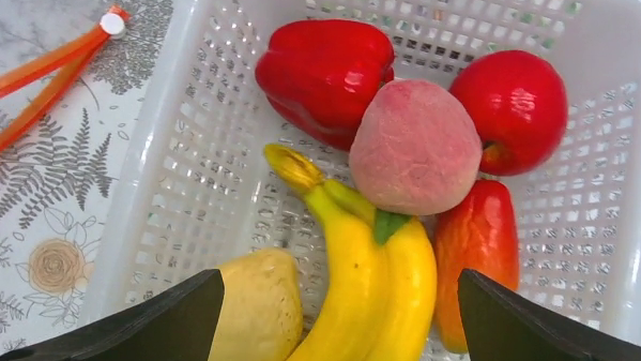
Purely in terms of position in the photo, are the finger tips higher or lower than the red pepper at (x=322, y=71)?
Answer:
Lower
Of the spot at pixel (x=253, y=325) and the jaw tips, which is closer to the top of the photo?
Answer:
The jaw tips
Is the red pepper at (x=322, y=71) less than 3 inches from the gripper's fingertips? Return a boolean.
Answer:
False
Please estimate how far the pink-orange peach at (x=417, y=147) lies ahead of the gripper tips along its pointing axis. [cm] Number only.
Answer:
8.8
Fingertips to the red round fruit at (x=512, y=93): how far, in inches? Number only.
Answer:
6.6
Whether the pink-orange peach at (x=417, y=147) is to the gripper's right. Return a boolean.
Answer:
True
